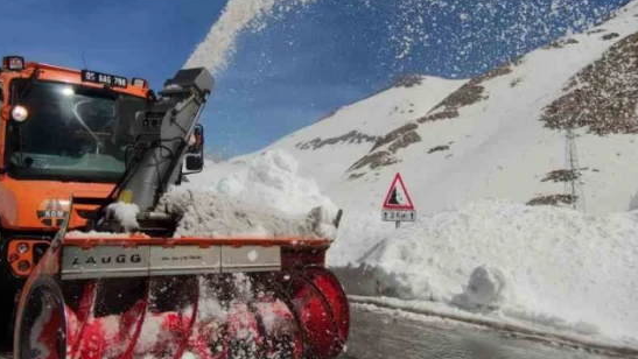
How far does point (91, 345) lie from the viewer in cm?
469

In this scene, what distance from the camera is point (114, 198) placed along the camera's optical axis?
624 centimetres

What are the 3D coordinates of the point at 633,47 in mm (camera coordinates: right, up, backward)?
(21991, 9255, -44177)

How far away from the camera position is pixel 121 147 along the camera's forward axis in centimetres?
711

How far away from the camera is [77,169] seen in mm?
6658

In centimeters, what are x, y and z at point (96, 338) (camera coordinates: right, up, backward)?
(-163, -116, -475)

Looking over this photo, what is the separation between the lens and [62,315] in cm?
445

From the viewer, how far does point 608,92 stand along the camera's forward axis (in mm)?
37902

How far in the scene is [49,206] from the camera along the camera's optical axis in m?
6.08

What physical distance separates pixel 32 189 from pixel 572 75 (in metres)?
47.7

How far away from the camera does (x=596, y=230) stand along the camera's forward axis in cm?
1177

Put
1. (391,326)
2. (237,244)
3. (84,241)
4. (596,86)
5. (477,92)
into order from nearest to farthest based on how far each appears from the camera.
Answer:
1. (84,241)
2. (237,244)
3. (391,326)
4. (596,86)
5. (477,92)

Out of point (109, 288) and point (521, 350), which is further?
point (521, 350)

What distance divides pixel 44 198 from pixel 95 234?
5.73ft

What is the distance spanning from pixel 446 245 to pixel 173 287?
25.3ft

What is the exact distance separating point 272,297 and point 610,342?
15.8ft

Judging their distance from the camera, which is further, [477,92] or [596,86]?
[477,92]

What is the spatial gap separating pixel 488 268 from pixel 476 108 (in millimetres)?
43074

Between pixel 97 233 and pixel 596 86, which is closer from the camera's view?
pixel 97 233

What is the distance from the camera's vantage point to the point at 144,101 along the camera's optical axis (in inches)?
294

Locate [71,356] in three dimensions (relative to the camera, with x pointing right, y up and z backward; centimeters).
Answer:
(-169, -121, -445)

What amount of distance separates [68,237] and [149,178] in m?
1.96

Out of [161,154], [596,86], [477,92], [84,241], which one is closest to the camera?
[84,241]
